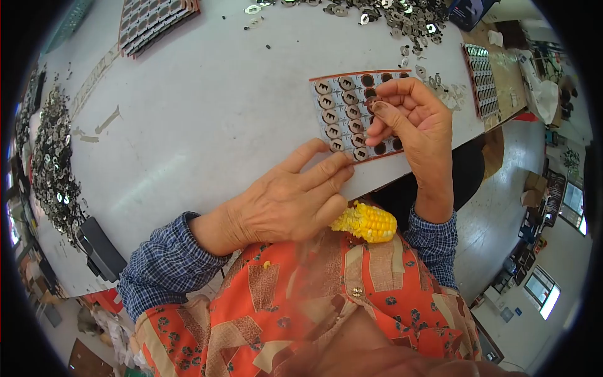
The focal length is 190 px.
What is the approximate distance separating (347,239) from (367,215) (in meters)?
0.068

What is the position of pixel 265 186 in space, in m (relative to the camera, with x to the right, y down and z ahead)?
(-0.037, -0.002, 0.191)

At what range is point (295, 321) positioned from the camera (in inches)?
6.16

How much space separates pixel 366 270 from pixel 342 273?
33mm

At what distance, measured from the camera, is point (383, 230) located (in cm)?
21.0

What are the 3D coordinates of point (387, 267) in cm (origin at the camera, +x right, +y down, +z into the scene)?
(10.6, 9.8, 21.0)

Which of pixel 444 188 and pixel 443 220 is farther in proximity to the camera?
pixel 443 220

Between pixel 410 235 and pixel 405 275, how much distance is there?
113 mm

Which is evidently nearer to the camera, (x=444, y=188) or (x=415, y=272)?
(x=444, y=188)

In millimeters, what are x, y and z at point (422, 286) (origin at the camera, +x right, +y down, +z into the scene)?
(149, 122, 183)

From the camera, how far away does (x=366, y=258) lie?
0.227 meters

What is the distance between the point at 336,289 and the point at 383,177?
162mm

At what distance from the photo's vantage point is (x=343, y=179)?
0.213 m

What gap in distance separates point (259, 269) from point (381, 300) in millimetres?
148

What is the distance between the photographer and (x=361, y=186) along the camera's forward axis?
10.10 inches

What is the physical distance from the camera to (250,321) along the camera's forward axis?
15.5cm

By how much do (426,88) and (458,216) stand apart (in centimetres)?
168.1

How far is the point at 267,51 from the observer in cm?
18.1

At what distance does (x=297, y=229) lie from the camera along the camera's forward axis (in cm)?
18.2

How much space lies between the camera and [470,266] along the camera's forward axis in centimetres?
163.6
